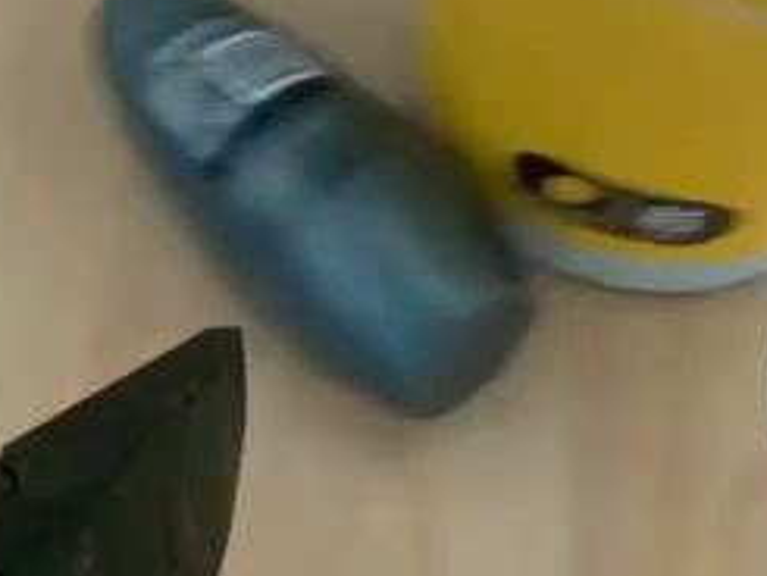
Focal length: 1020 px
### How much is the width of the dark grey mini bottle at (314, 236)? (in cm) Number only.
4.3

